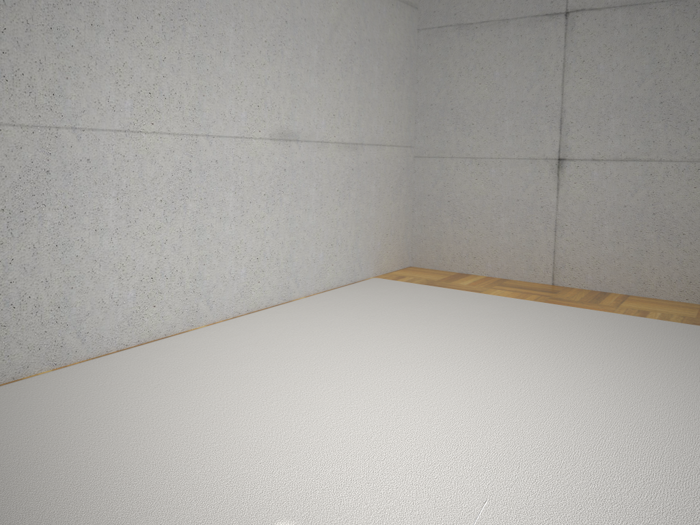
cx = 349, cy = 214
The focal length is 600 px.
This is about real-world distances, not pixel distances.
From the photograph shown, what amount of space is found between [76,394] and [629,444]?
2311 mm

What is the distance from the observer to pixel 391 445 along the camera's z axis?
2259mm

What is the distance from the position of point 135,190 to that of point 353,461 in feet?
6.38

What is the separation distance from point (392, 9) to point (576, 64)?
1.66 m

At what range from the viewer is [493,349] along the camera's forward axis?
3.43 metres

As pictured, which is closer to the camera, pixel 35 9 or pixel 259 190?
pixel 35 9

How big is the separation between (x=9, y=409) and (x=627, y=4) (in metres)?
4.93

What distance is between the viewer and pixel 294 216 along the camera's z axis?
447cm

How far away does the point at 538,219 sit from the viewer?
208 inches

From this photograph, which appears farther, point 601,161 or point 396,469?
point 601,161

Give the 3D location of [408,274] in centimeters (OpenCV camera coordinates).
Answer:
(54, 56, 561)

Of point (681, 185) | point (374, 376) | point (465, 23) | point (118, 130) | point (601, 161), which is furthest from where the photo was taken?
point (465, 23)

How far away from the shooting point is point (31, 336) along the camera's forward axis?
2881mm

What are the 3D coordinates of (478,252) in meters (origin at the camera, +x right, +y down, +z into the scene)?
(1.19, 0.36, 5.63)

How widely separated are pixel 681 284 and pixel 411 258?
237cm

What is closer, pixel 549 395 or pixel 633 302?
pixel 549 395

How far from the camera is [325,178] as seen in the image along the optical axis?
4746 millimetres

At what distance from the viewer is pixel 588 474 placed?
2079 millimetres

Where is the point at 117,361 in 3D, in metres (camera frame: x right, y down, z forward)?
(-1.20, 0.76, 3.10)

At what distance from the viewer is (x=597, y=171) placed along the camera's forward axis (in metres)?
4.99

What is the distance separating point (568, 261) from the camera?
5.17 metres

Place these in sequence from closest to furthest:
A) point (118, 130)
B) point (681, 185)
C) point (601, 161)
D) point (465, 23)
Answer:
point (118, 130) < point (681, 185) < point (601, 161) < point (465, 23)

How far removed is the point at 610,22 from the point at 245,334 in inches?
148
